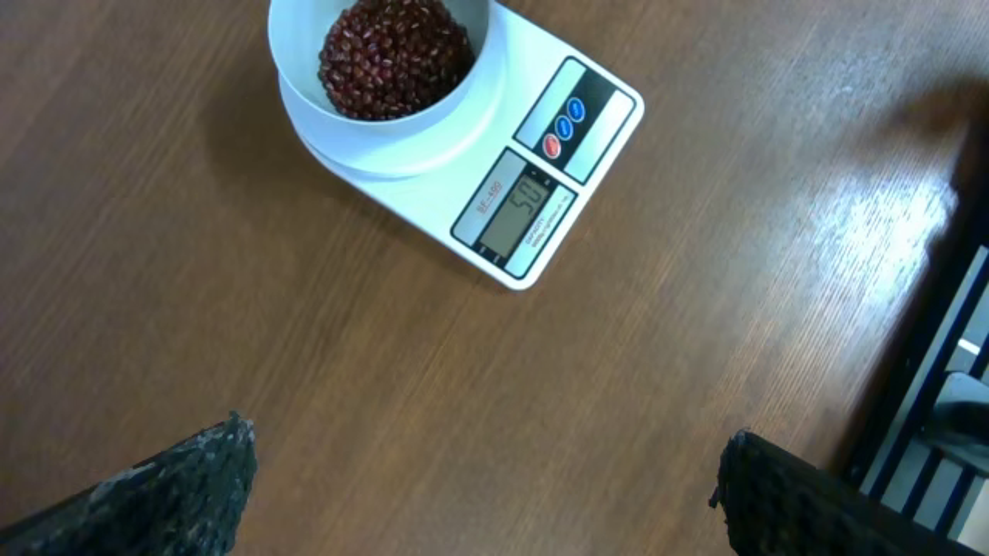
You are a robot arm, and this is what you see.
Prompt: Is the robot's tool lined up with the display near column 527, row 198, allowing 5 cm of error?
Response: yes

Prompt: the depth at the display near column 527, row 198? (in cm)
Response: 32.0 cm

Prompt: Estimate how far from the lens the scale near column 489, row 178 is. (in cm)
Response: 31.9 cm

Prompt: Where does the scale near column 489, row 178 sit laterally compared with the fingertips? (in cm)
Response: 0.4 cm left

